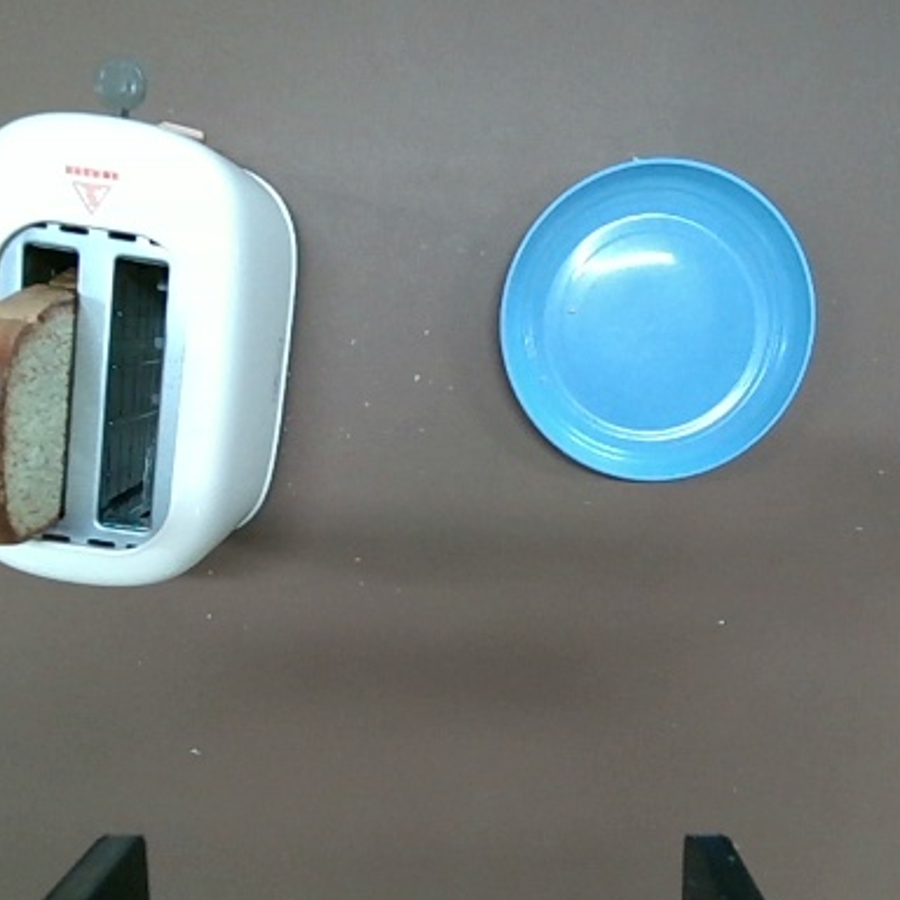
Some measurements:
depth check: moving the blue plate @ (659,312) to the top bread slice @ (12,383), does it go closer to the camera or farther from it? closer
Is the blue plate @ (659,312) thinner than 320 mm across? Yes
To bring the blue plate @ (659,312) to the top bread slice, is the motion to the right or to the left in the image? left
